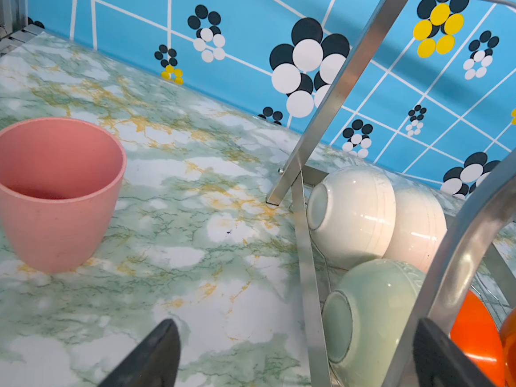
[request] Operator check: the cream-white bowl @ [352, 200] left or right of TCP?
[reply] Right
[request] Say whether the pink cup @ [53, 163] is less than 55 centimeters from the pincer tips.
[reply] Yes
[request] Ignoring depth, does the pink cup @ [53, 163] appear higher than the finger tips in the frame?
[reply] Yes
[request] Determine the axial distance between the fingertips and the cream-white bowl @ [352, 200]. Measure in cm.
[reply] Roughly 20.3 centimeters
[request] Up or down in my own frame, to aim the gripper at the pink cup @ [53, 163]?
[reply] Down
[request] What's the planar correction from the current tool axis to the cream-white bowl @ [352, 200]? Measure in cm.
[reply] Right: 6.6 centimeters / down: 8.4 centimeters
